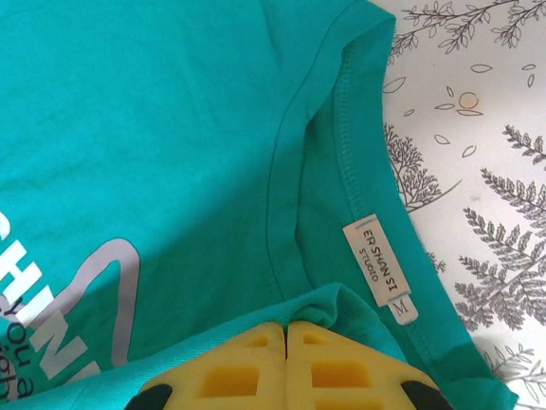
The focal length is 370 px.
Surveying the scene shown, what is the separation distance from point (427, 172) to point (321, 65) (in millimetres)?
67

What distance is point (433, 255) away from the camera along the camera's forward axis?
16.2 centimetres

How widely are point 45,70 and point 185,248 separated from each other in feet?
0.44

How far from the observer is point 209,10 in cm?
18.4

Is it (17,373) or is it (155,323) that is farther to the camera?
(17,373)

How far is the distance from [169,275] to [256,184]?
0.07 meters

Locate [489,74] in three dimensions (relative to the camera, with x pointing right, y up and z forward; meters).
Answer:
(0.092, 0.055, 0.152)

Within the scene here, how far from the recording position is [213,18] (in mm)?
184

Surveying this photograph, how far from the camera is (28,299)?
8.79 inches

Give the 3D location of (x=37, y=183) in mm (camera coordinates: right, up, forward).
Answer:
(-138, 13, 218)

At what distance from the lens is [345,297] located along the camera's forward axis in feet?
0.40

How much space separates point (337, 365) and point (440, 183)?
0.376ft

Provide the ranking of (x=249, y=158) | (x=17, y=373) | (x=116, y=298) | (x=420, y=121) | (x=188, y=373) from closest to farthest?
1. (x=188, y=373)
2. (x=420, y=121)
3. (x=249, y=158)
4. (x=116, y=298)
5. (x=17, y=373)

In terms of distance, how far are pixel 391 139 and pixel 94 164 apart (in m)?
0.16

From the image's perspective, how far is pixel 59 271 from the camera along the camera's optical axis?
21.6 cm

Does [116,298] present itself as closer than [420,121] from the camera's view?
No

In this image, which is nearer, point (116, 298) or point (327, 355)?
point (327, 355)

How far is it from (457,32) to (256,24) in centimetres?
9.1

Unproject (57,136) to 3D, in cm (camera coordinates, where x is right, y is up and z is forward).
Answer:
(-12.4, 4.0, 21.3)

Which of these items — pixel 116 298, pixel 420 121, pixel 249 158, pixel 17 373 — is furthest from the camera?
pixel 17 373

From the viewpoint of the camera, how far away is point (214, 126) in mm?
186

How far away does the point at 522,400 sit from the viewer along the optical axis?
0.15 m

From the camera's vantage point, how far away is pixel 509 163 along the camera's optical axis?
15.2 centimetres
